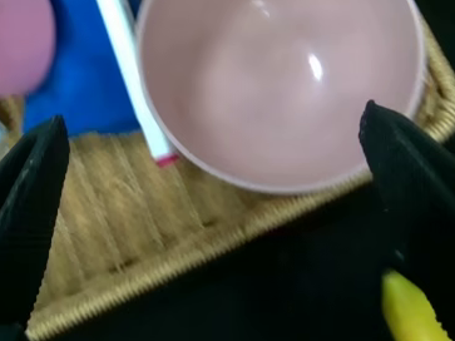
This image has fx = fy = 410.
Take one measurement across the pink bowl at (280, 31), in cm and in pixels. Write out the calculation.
Actual size ≈ 14.6 cm
Edges: (141, 54), (424, 54)
Apparent size = 424 - 141 = 283 px
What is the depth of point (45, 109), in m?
0.250
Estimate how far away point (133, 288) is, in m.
0.214
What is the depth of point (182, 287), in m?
0.275
